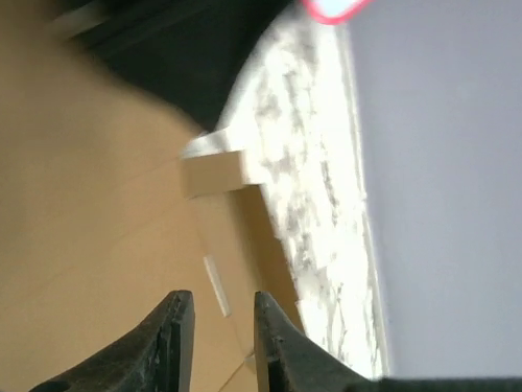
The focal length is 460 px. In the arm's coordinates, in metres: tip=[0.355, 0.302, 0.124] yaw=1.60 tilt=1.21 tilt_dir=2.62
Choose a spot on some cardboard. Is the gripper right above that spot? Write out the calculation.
Cardboard: at (0, 225)
Going straight down, the gripper lands at: (34, 291)
Offset right in the picture ≈ -0.016 m
Offset up in the picture ≈ 0.030 m
Picture right, in the arm's axes = (cos(yaw), sin(yaw)) = (cos(1.60), sin(1.60)) = (-0.029, 1.000)
Picture up, in the arm's axes = (-sin(yaw), cos(yaw)) = (-1.000, -0.029)
Move = offset right * picture right + offset up * picture up = -0.016 * (-0.029, 1.000) + 0.030 * (-1.000, -0.029) = (-0.030, -0.017) m
New position = tip + move = (0.355, 0.302) + (-0.030, -0.017) = (0.325, 0.285) m
Distance to move = sqrt((-0.030)^2 + (-0.017)^2) = 0.034 m
Lined up (within 0.02 m)? 0.034 >= 0.02, so no
